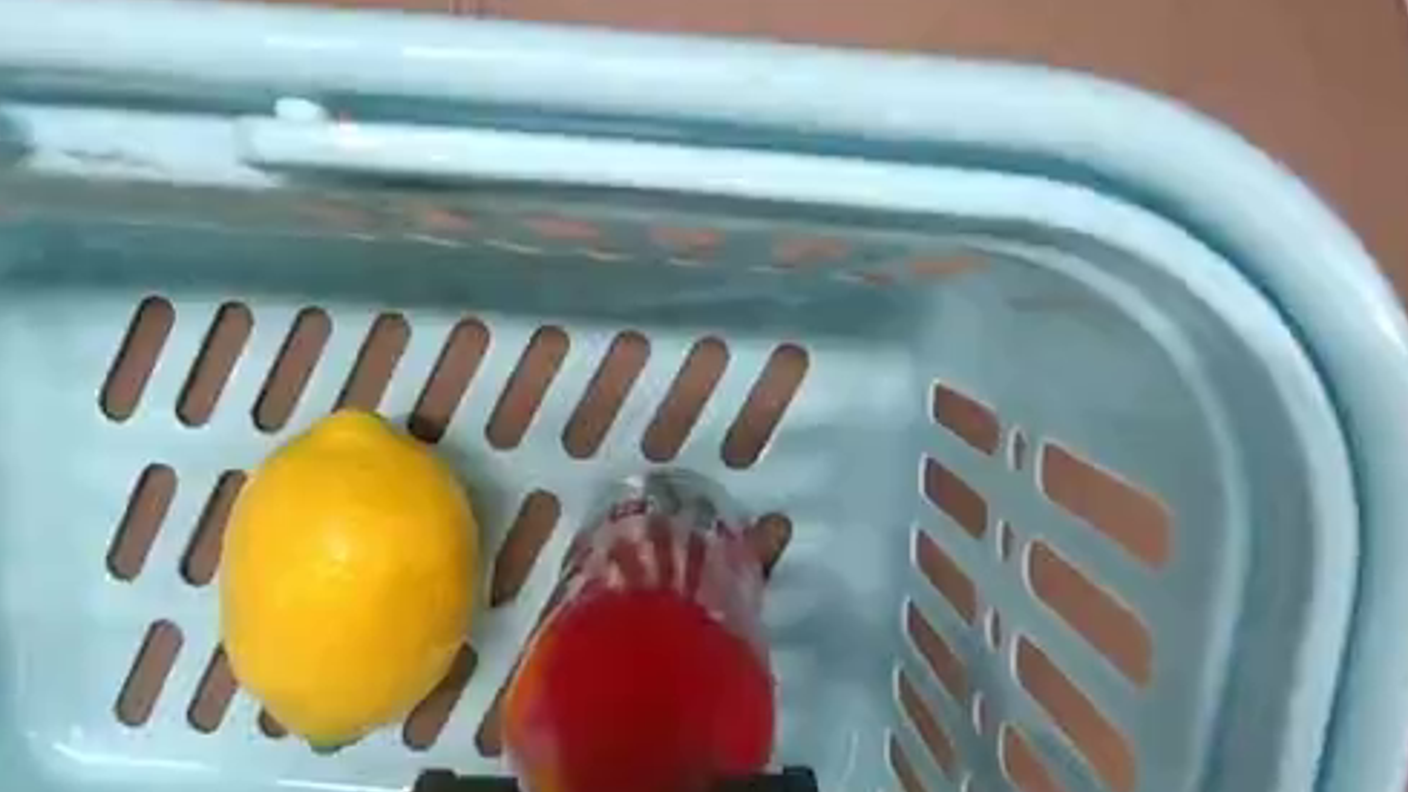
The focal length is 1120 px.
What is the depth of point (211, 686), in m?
0.33
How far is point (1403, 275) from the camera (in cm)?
29.5
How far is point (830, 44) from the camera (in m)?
0.29
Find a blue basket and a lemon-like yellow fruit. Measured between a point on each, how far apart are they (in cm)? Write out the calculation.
Blue basket: pixel (1066, 398), depth ≈ 19.0 cm
Lemon-like yellow fruit: pixel (349, 563), depth ≈ 26.3 cm
Difference in the image plane ≈ 14.9 cm
Depth difference = 26.3 − 19.0 = 7.3 cm
Total distance = √(difference in the image plane² + depth difference²) = √(14.9² + 7.3²) = 16.6 cm
